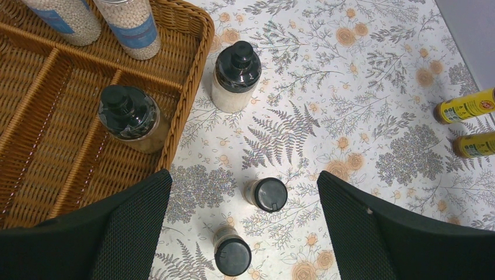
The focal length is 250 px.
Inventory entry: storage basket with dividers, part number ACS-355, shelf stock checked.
does the tool need to go right to center on the wicker tray seen at (35, 116) No.
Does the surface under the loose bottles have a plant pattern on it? Yes, it is printed with leaves, ferns and flowers.
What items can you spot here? Wicker tray, black-capped containers, pellet-filled containers, two yellow objects, dark gripper fingers
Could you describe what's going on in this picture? A gripper with two dark fingers is held over a pale surface patterned with leaves and flowers. A woven, divided tray holding a few containers sits at the left, and some black-capped containers stand outside it. Two yellow objects lie at the right edge.
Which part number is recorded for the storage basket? The recorded part number is ACS-355.
Looking at this frame, should the TCP go left to align with the white-filled black-capped bottle seen at (234, 76)? Yes.
Determine if the end effector, advanced 2.9 inches along its pointing direction, would still be short of the wicker tray seen at (35, 116). Yes.
i need the depth for the white-filled black-capped bottle seen at (234, 76)
[inches] 12.0
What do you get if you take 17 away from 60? 43
